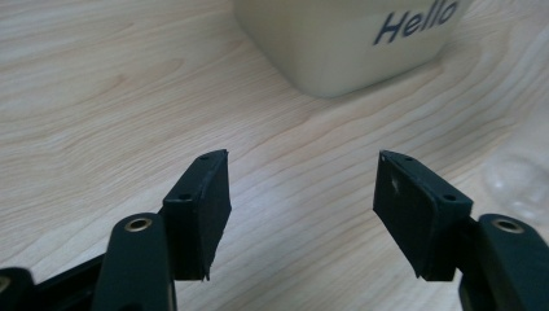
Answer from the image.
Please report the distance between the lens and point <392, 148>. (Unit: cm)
17.5 cm

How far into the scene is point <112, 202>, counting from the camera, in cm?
14.3 cm

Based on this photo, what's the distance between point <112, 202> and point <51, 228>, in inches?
1.1 in

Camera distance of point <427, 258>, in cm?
7.1 cm

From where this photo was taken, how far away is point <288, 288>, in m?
0.126 m

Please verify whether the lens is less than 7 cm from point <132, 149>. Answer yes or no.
no

